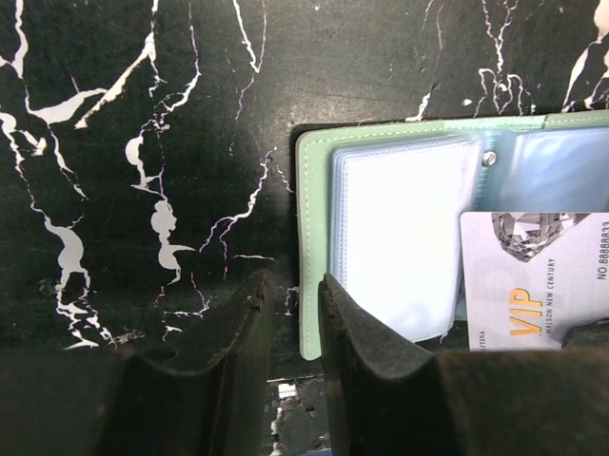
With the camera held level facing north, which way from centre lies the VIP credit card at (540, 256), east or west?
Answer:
East.
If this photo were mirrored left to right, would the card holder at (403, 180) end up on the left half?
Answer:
Yes.
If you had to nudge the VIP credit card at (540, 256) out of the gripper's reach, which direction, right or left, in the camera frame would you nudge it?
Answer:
Right.
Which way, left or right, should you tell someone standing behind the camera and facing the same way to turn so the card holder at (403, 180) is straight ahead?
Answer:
Right.
